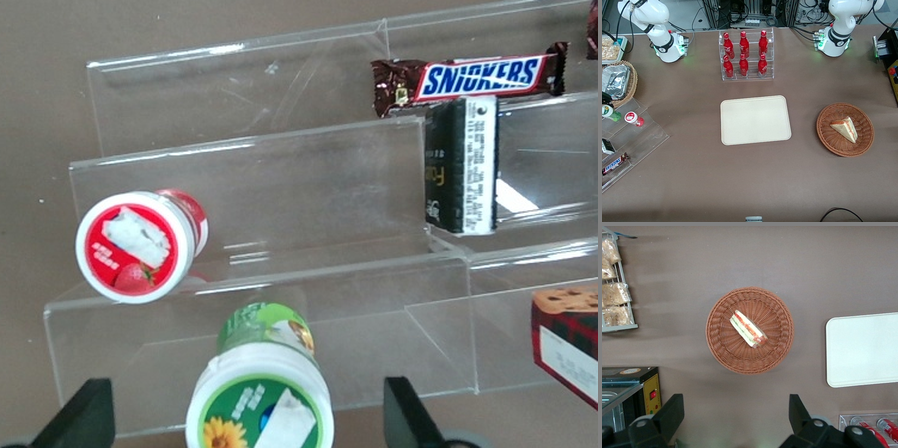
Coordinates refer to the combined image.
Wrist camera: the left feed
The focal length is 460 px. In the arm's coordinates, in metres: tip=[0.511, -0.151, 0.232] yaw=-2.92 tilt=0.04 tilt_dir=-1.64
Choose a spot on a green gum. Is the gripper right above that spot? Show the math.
Green gum: pixel (260, 414)
Spot straight below the gripper: (252, 367)
Gap right in the image ≈ 0.003 m
Gap up in the image ≈ -0.016 m
Image right, in the arm's axes = (cos(yaw), sin(yaw)) = (cos(-2.92), sin(-2.92)) = (-0.976, -0.220)
Image up, in the arm's axes = (-sin(yaw), cos(yaw)) = (0.220, -0.976)
Move = gap right * image right + gap up * image up = 0.003 * (-0.976, -0.220) + (-0.016) * (0.220, -0.976) = (-0.006, 0.015) m
Target = tip + move = (0.511, -0.151) + (-0.006, 0.015) = (0.505, -0.136) m
Length of the move = sqrt((-0.006)^2 + 0.015^2) = 0.016 m
Lined up (within 0.02 m)? 0.016 < 0.02, so yes
